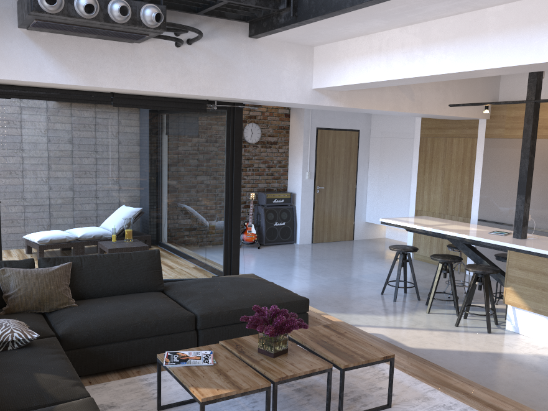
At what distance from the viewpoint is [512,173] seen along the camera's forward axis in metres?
7.38

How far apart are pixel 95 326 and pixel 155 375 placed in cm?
53

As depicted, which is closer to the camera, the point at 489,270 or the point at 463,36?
the point at 463,36

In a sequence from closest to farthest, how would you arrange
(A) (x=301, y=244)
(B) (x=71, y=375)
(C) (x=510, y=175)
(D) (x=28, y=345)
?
1. (B) (x=71, y=375)
2. (D) (x=28, y=345)
3. (C) (x=510, y=175)
4. (A) (x=301, y=244)

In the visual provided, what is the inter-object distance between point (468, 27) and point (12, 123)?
444 cm

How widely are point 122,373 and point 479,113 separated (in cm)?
590

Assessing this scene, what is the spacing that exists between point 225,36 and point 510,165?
169 inches

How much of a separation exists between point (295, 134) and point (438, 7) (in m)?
5.96

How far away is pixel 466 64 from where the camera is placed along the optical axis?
14.2 feet

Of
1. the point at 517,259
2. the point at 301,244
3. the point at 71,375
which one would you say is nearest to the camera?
the point at 71,375

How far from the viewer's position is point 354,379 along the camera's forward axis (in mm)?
3784

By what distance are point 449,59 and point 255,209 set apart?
5903 millimetres

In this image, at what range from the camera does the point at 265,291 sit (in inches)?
181

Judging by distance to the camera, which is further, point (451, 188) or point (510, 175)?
point (451, 188)

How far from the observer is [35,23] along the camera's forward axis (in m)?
4.32

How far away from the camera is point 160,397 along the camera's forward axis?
326 cm

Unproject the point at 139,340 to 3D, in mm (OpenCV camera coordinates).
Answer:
(-944, 945, 3845)

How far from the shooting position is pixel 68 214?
5954mm

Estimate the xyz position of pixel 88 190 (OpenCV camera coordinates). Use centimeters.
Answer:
(-200, -16, 597)

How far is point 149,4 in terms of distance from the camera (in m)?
4.38

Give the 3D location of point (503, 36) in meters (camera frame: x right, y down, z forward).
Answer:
(1.67, -1.23, 4.03)

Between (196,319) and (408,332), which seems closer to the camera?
(196,319)

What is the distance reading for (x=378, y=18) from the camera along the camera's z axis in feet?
15.1
